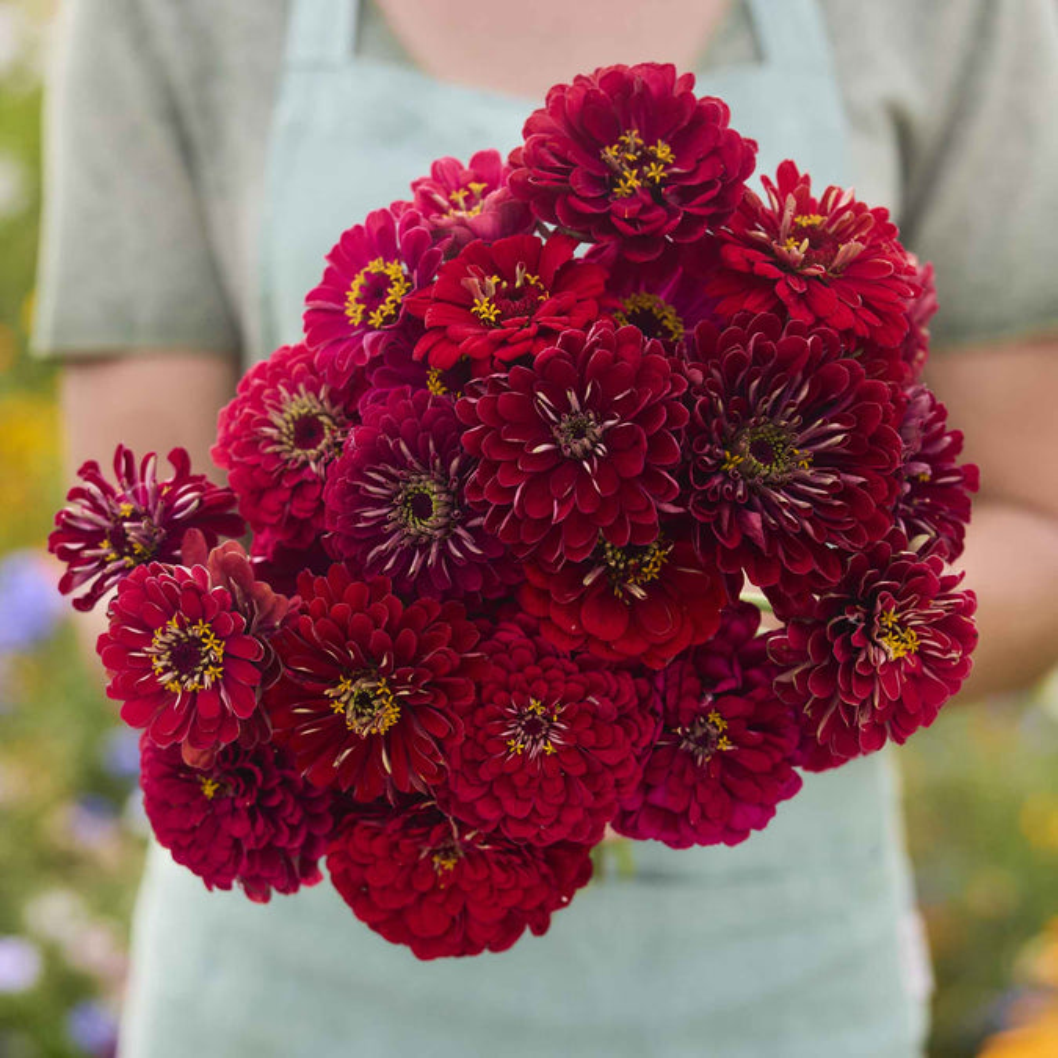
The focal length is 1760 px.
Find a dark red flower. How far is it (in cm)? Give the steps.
Location: (789, 450)
Endpoints: (760, 315), (814, 582)
Size in the image = √((814 - 760)² + (582 - 315)²) = 272 px
Actual size ≈ 9.8 cm
Depth = focal length × actual size / size in the image = 1760 × 9.8 / 272 = 63.4 cm
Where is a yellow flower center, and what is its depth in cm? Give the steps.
Location: (376, 293)
Endpoints: (355, 326), (397, 260)
Size in the image = √((397 - 355)² + (326 - 260)²) = 78 px
Actual size ≈ 3.1 cm
Depth = focal length × actual size / size in the image = 1760 × 3.1 / 78 = 69.9 cm
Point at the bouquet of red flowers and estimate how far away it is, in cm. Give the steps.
Location: (546, 529)
Endpoints: (157, 823), (903, 253)
Size in the image = √((903 - 157)² + (823 - 253)²) = 939 px
Actual size ≈ 35.2 cm
Depth = focal length × actual size / size in the image = 1760 × 35.2 / 939 = 66.0 cm
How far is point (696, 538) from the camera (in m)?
0.64
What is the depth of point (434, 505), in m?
0.65
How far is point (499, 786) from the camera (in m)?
0.66
